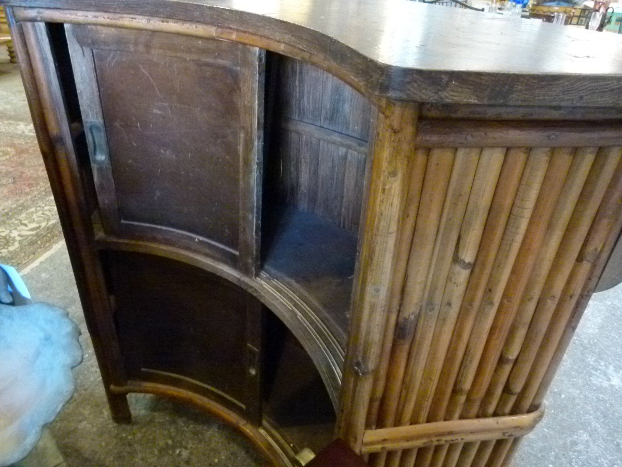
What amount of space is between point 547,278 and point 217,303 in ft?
2.52

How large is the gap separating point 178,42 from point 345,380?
636 mm

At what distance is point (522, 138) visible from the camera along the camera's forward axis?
22.1 inches

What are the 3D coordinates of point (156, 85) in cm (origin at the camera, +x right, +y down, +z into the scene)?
(-29, -28, 91)

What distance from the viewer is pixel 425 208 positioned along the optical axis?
23.8 inches

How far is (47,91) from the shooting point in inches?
38.3

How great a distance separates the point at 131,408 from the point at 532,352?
1305mm

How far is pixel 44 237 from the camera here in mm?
2383

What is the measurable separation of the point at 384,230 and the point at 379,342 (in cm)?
19

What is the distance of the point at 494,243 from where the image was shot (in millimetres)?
649

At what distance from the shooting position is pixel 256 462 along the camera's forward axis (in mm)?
1443

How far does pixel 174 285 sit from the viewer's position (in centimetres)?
122

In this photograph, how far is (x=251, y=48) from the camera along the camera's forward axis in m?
0.76

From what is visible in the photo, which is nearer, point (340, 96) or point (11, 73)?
point (340, 96)

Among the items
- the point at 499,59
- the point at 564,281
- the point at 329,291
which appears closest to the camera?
the point at 499,59

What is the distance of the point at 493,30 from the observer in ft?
2.54

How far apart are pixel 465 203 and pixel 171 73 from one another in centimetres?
58

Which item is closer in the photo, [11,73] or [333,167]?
[333,167]

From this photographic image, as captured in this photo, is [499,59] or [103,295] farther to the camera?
[103,295]

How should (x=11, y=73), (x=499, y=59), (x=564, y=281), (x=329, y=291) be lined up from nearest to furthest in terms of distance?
(x=499, y=59)
(x=564, y=281)
(x=329, y=291)
(x=11, y=73)

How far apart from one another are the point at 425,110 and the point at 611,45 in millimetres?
375

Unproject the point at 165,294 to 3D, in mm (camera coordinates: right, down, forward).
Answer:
(-378, 159, 1251)

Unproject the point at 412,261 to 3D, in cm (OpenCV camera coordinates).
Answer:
(14, 4, 65)
